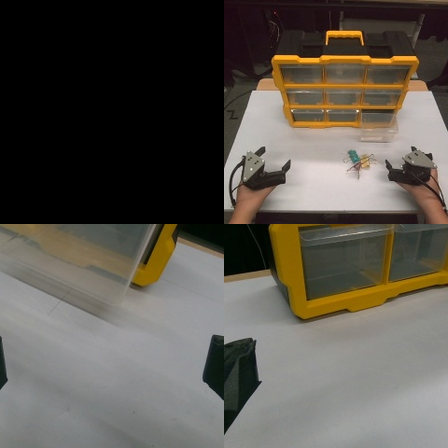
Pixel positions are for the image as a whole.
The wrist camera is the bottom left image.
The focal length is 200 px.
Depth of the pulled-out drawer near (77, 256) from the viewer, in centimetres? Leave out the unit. 13.6
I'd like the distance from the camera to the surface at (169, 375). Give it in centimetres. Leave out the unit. 16.0
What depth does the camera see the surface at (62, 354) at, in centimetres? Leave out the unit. 14.2
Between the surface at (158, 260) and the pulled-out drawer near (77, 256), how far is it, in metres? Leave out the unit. 0.090
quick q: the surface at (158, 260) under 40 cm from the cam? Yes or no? yes
